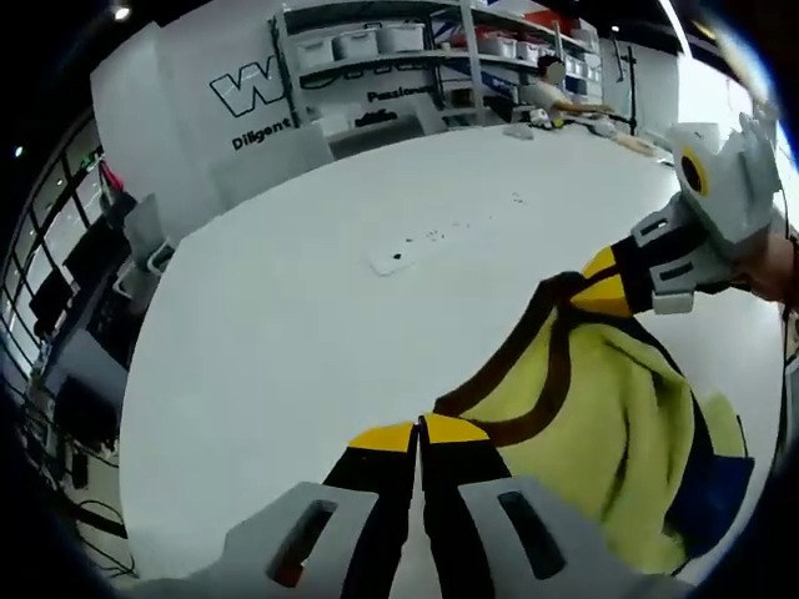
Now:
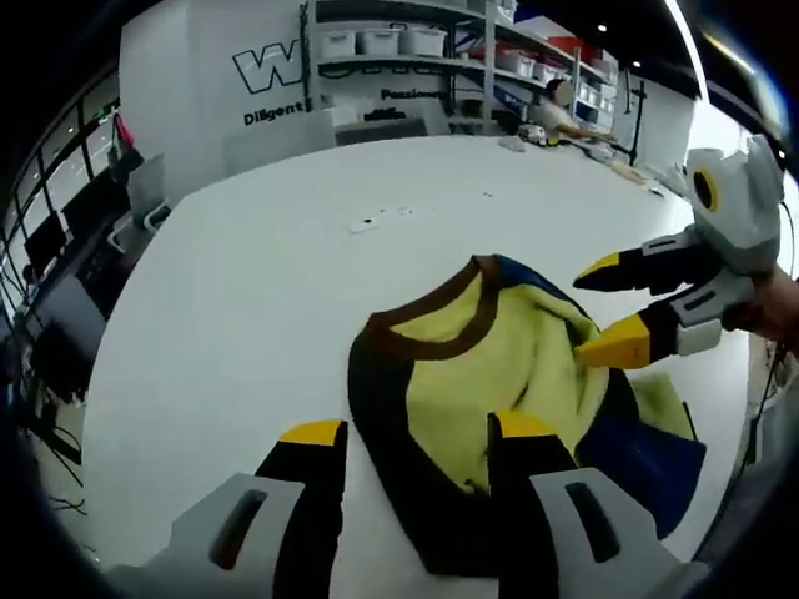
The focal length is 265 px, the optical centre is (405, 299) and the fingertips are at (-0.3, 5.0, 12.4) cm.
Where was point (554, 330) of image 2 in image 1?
[642, 381]
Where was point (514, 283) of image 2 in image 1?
[588, 327]
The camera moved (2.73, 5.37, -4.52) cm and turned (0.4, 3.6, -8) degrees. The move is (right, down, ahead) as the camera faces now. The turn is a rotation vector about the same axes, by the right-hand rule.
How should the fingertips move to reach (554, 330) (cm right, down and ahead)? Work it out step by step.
In image 1: (642, 381)
Lens distortion: too large to triangulate
Estimated depth: about 18.1 cm
Right of the camera: about 11.6 cm
Down from the camera: about 2.3 cm
Offset = (right, down, depth) - fingertips = (11.6, 2.3, 18.1) - (-0.3, 5.0, 12.4) = (11.9, -2.7, 5.7) cm
Between the fingers? no
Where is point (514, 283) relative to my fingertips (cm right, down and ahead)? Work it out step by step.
In image 1: (588, 327)
Lens distortion: too large to triangulate
Estimated depth: about 22.4 cm
Right of the camera: about 9.9 cm
Down from the camera: about -1.4 cm
Offset = (right, down, depth) - fingertips = (9.9, -1.4, 22.4) - (-0.3, 5.0, 12.4) = (10.2, -6.4, 10.0) cm
Between the fingers? no
